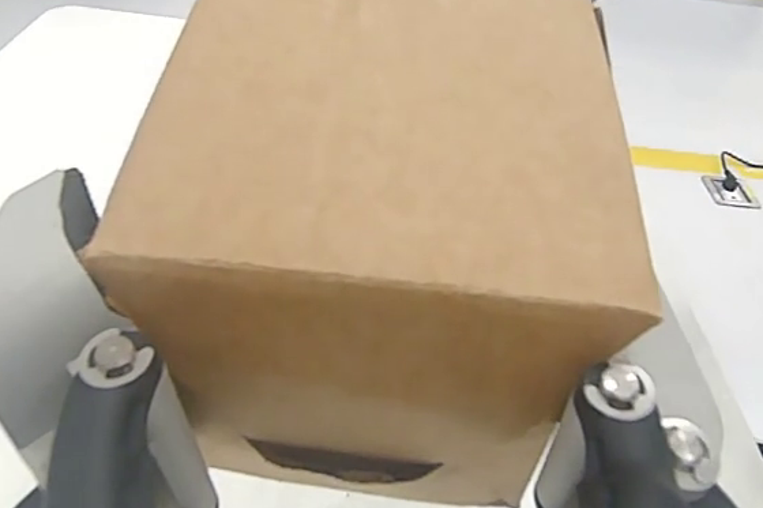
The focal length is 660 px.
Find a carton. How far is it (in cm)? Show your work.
Position in the image: (378, 169)
Edges: (107, 201), (650, 262)
Size in pixels = sqrt((650 - 107)^2 + (262 - 201)^2) = 546 px
Actual size: about 7.3 cm
Distance = focal length * actual size / size in pixels = 660 * 7.3 / 546 = 8.8 cm
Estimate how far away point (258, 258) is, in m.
0.084
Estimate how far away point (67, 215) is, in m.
0.098
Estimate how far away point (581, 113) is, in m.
0.098
